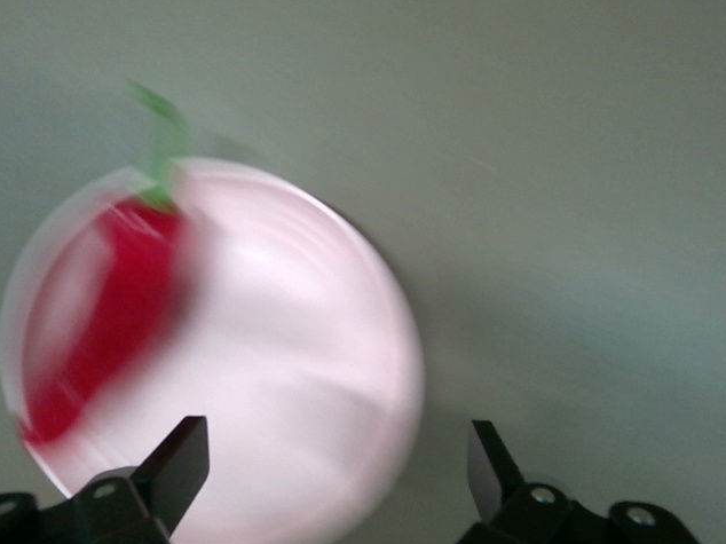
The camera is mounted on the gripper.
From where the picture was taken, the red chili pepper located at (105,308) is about 8.1 in away.
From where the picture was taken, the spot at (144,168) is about 9.3 in away.
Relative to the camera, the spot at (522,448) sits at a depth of 9.6 in.
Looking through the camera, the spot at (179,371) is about 9.2 in away.
